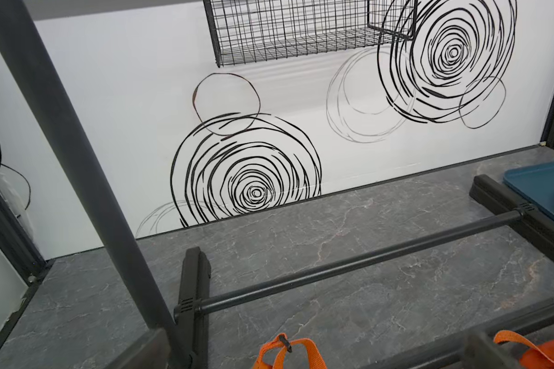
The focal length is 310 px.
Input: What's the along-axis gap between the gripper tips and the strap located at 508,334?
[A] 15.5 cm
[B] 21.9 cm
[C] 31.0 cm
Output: A
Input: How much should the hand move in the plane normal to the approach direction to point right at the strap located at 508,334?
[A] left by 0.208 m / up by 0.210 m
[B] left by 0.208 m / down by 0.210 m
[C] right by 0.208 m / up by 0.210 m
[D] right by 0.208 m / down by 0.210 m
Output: D
